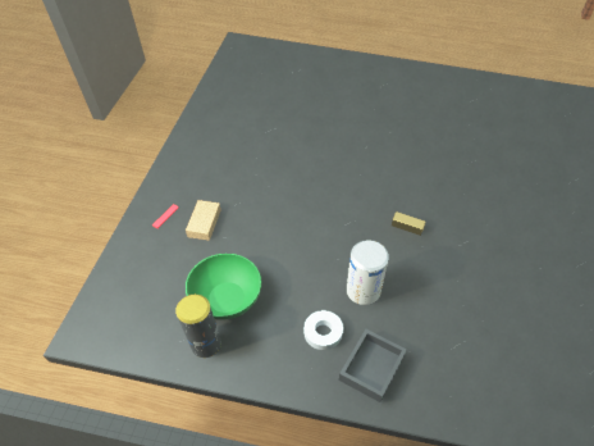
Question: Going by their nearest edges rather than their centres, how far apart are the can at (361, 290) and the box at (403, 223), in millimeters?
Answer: approximately 143 mm

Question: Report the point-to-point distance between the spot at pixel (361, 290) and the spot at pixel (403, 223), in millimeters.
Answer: approximately 213 mm

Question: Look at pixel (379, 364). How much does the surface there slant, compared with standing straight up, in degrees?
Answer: approximately 90°

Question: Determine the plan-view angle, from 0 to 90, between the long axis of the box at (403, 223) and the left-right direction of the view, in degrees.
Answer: approximately 24°

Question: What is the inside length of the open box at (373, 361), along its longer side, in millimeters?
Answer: approximately 85 mm

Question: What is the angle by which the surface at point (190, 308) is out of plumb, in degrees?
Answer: approximately 90°

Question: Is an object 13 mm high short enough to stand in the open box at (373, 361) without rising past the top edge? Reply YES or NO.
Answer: YES

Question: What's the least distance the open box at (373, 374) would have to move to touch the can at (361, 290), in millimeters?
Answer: approximately 64 mm

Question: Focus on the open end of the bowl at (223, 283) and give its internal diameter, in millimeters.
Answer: approximately 131 mm

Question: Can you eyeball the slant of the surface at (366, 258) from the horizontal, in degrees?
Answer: approximately 0°

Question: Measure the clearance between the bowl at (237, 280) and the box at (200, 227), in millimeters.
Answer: approximately 82 mm

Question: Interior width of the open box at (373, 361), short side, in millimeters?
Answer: approximately 67 mm

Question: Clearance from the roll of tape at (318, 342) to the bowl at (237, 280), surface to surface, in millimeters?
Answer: approximately 97 mm

